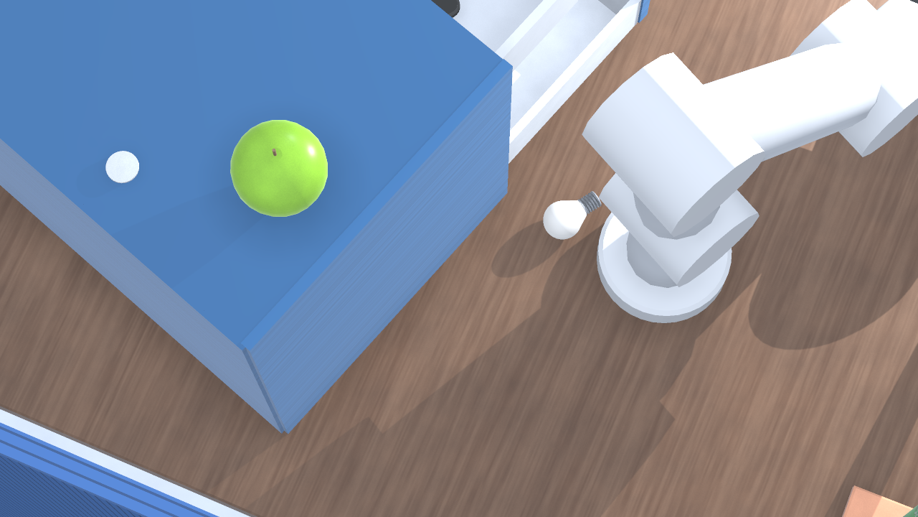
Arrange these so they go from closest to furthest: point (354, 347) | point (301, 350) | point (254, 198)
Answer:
point (254, 198)
point (301, 350)
point (354, 347)

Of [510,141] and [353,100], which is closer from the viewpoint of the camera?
[353,100]

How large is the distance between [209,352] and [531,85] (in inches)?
16.46

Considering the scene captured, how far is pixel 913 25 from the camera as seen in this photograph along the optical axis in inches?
70.90

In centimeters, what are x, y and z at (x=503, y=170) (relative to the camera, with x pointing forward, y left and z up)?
(190.4, -4.0, 7.8)

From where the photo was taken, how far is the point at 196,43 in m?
1.671

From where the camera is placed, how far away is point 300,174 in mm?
1577

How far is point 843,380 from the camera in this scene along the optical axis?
193.5cm

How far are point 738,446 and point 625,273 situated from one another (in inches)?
7.32

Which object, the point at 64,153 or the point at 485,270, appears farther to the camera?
the point at 485,270

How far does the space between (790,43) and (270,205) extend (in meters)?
0.652

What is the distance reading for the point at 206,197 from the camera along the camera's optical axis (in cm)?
163.8

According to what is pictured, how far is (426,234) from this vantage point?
182.5cm

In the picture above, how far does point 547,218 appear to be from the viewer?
1949 mm

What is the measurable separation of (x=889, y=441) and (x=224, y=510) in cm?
113.5

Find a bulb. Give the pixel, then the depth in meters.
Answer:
[569,215], 1.943 meters

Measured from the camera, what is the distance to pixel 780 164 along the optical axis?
1.990 metres

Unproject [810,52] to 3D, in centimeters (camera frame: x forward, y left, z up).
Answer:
(173.9, -28.6, 16.8)
